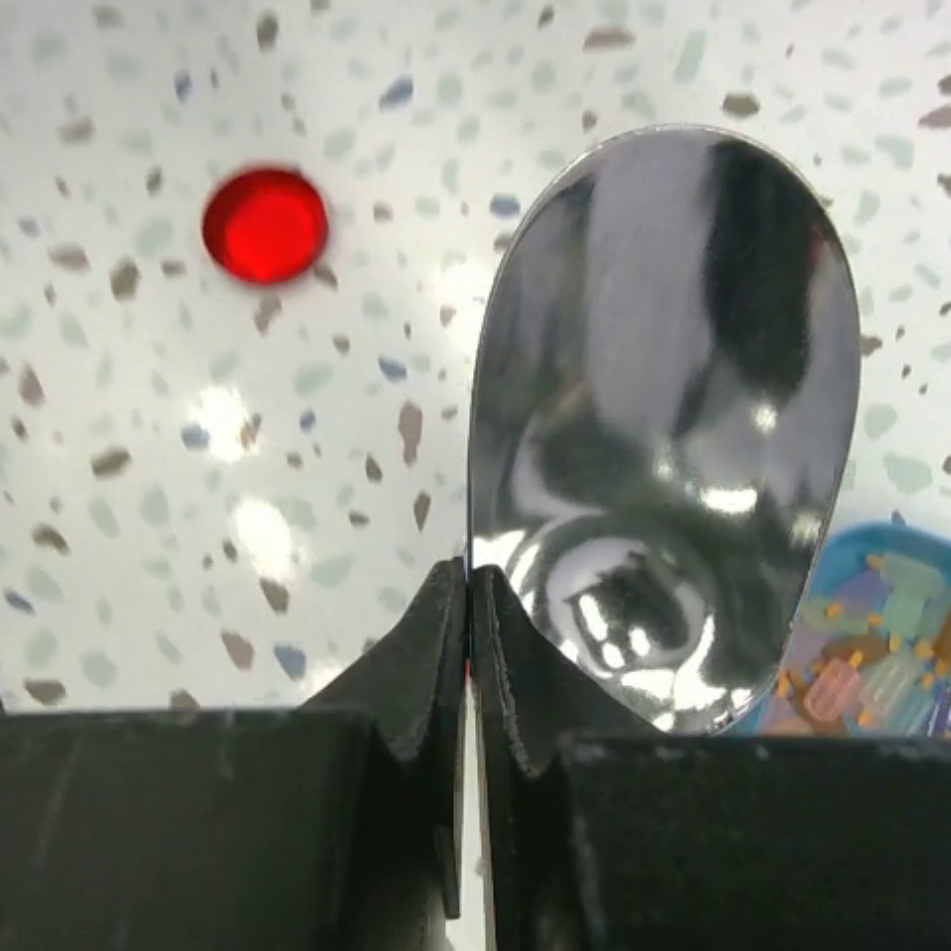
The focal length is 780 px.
<question>which is nearer, the silver scoop @ (666, 401) or the red lid @ (266, 226)</question>
<answer>silver scoop</answer>
<question>Could you tell me the width of the red lid @ (266, 226) in millimeters?</question>
<answer>63</answer>
